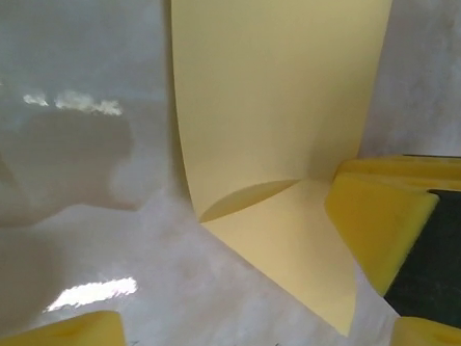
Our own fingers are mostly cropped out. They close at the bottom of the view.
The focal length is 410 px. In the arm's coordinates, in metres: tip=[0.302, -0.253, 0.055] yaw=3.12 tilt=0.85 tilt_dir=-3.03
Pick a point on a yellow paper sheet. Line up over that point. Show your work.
Yellow paper sheet: at (280, 11)
Going straight down, the gripper lands at: (154, 269)
Error right in the image ≈ 0.052 m
Error up in the image ≈ 0.071 m
Image right, in the arm's axes = (cos(yaw), sin(yaw)) = (cos(3.12), sin(3.12)) = (-1.000, 0.022)
Image up, in the arm's axes = (-sin(yaw), cos(yaw)) = (-0.022, -1.000)
Move = error right * image right + error up * image up = 0.052 * (-1.000, 0.022) + 0.071 * (-0.022, -1.000) = (-0.054, -0.070) m
Goal = tip + move = (0.302, -0.253) + (-0.054, -0.070) = (0.248, -0.323) m
Distance to move = sqrt((-0.054)^2 + (-0.070)^2) = 0.088 m
Lined up to begin with (within 0.02 m)? 0.088 >= 0.02, so no
